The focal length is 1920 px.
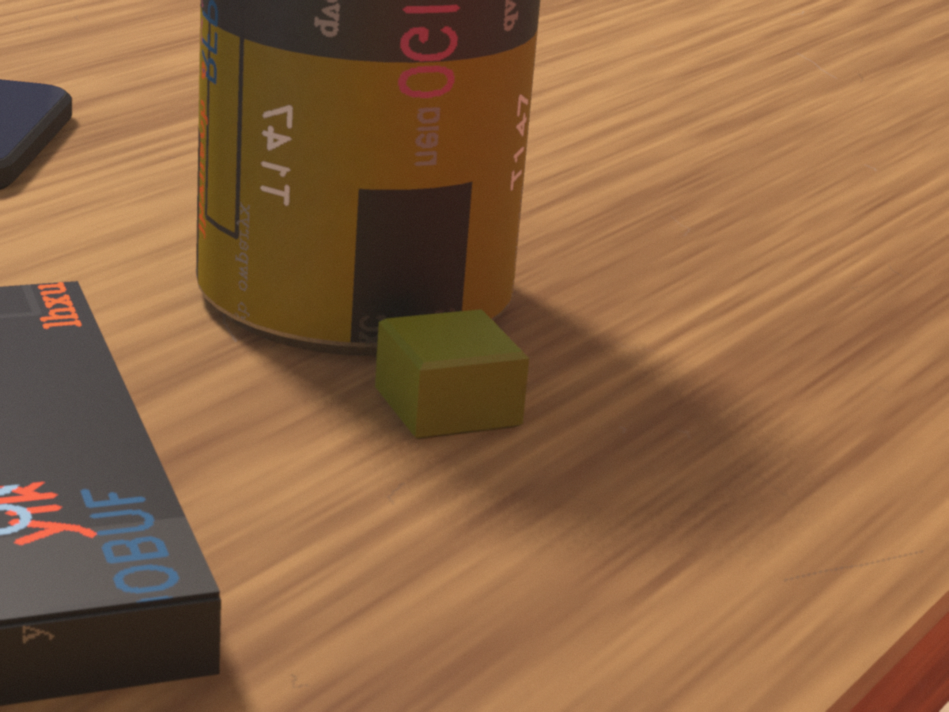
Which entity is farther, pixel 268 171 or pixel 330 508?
pixel 268 171

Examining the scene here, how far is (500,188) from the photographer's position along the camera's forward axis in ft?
1.378

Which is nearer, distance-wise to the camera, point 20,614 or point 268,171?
point 20,614

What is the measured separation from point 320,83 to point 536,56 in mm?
261

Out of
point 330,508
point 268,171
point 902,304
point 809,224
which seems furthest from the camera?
point 809,224

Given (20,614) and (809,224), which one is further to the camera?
(809,224)

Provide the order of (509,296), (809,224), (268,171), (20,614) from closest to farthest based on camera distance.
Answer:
1. (20,614)
2. (268,171)
3. (509,296)
4. (809,224)

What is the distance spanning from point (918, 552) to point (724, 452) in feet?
0.159

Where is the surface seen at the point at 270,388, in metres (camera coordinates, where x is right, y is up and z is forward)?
(-0.043, -0.007, 0.406)

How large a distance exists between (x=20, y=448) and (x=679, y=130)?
0.295 meters

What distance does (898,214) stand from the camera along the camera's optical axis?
1.746 feet

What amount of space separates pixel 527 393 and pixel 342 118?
7.1cm

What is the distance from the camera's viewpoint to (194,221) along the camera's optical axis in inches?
19.18

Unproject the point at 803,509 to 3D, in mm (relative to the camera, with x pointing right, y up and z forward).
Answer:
(64, -30, 376)

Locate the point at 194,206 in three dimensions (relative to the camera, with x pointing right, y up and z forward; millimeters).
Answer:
(-72, 38, 497)

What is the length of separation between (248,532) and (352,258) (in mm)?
79

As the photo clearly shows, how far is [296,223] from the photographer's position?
1.337 feet

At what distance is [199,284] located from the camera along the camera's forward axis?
1.439 feet

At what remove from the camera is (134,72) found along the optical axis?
0.596 m

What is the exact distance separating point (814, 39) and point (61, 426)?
415mm

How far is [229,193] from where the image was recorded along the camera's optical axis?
1.363 feet

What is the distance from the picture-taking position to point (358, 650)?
0.320 metres

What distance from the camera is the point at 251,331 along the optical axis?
16.84 inches
